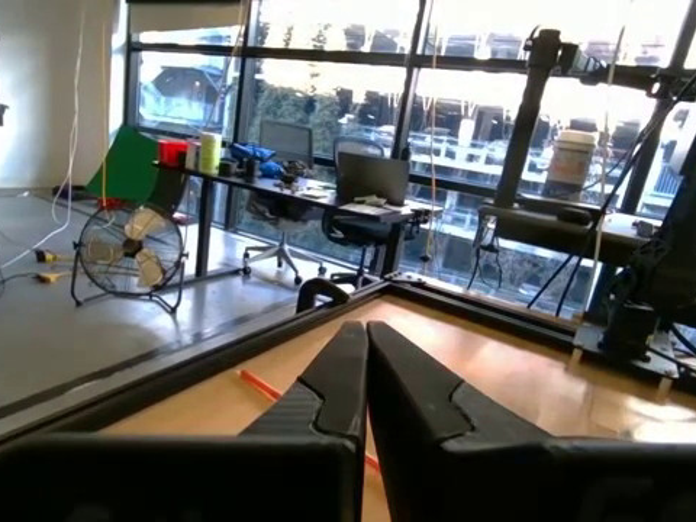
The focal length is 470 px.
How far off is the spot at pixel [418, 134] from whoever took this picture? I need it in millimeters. Approximately 3500 millimeters.
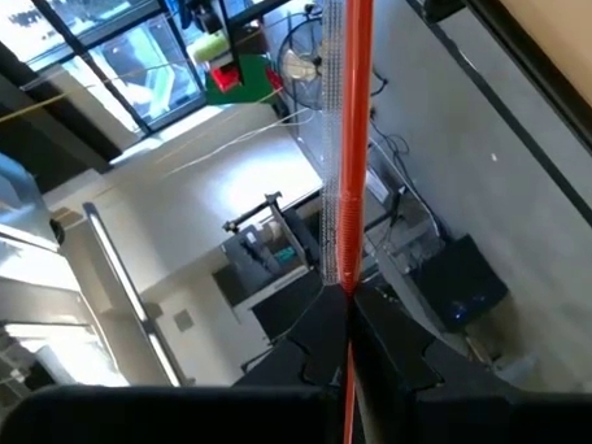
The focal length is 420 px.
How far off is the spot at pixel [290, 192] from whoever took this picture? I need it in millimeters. Approximately 4205 millimeters.
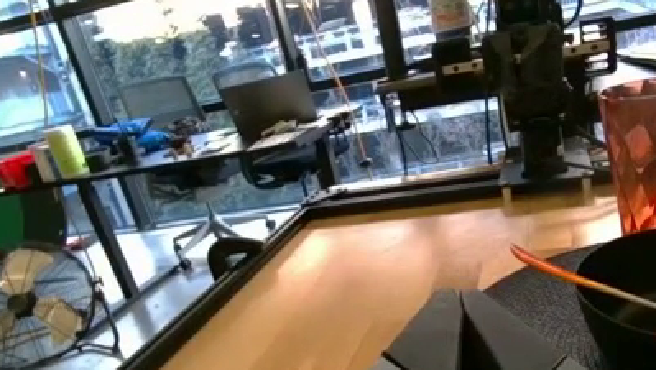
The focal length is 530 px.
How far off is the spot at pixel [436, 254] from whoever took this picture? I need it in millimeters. Approximately 615 millimeters.
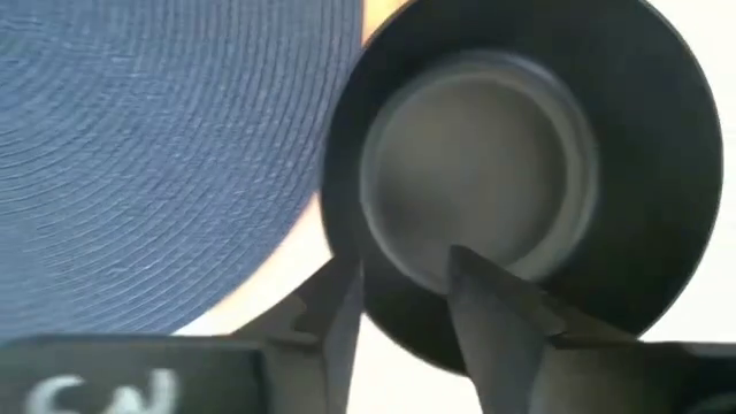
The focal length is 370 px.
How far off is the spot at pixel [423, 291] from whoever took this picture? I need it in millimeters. Approximately 193 millimeters.
